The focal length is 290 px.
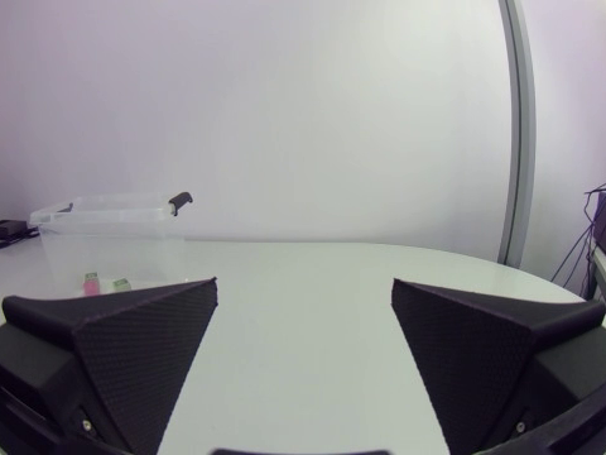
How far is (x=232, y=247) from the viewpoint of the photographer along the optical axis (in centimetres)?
77.0

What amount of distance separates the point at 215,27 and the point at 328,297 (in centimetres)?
75.9

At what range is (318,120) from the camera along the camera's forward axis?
728 mm

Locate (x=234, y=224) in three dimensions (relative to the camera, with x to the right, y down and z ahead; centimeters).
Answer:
(-19.7, -0.8, 80.6)

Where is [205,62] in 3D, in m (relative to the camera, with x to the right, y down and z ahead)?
(-0.275, -0.453, 0.669)

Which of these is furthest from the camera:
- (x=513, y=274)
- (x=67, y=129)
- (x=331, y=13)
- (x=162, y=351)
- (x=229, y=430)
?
(x=67, y=129)

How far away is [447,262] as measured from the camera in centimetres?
64.0

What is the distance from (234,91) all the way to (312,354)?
66.4 cm

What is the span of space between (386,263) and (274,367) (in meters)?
0.409

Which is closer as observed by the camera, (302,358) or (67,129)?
(302,358)

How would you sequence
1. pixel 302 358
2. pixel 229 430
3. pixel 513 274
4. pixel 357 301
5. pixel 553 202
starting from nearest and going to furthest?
pixel 229 430 → pixel 302 358 → pixel 357 301 → pixel 513 274 → pixel 553 202

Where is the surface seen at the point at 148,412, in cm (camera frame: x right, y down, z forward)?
(-4.1, 4.9, 5.6)

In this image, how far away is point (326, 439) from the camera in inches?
8.84

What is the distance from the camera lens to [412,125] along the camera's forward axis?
733 millimetres

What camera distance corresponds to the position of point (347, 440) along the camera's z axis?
22.1cm

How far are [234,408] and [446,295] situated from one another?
28.3 cm

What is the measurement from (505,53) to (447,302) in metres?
1.059

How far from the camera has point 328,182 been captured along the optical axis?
777mm

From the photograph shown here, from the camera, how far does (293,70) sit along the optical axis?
2.250ft

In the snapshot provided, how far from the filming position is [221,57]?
667 millimetres

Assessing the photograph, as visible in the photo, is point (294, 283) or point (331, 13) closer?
point (294, 283)

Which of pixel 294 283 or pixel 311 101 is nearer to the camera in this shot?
pixel 294 283

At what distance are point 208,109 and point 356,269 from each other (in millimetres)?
567
